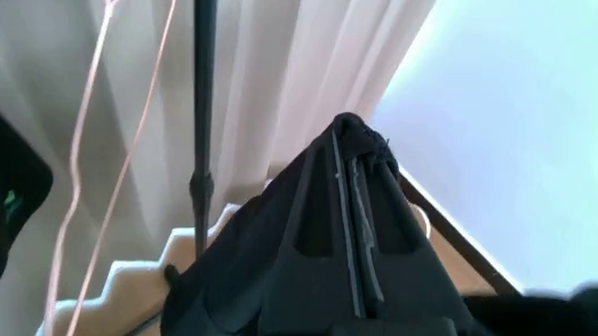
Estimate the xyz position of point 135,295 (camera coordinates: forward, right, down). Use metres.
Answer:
(1.239, -0.528, 0.413)

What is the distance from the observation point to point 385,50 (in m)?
1.217

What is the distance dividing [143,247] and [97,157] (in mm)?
493

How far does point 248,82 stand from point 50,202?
19.70 inches

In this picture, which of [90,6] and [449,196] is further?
[449,196]

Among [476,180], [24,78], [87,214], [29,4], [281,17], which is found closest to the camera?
[29,4]

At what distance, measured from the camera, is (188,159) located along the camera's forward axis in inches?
39.92

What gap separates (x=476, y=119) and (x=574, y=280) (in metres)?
0.629

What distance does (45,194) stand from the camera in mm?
676

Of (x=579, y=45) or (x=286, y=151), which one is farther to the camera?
(x=286, y=151)

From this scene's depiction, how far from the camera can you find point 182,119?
0.884 m

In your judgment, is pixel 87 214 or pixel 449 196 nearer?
pixel 87 214

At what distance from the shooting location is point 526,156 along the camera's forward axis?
1148 millimetres

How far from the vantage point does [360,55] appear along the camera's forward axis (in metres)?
1.140

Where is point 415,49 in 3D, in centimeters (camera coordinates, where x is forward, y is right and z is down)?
(128.0, 40.8, -41.5)

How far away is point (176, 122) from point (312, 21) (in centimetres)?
39.7

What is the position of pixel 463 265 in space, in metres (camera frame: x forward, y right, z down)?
(1.514, 0.676, 0.401)

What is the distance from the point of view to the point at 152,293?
124.9cm

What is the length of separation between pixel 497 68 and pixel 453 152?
0.362 m

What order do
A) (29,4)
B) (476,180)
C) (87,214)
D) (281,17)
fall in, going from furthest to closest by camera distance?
(476,180), (87,214), (281,17), (29,4)

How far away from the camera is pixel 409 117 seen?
4.722 ft

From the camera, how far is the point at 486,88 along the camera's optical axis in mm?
1151

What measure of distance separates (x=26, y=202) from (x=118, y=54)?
293 mm
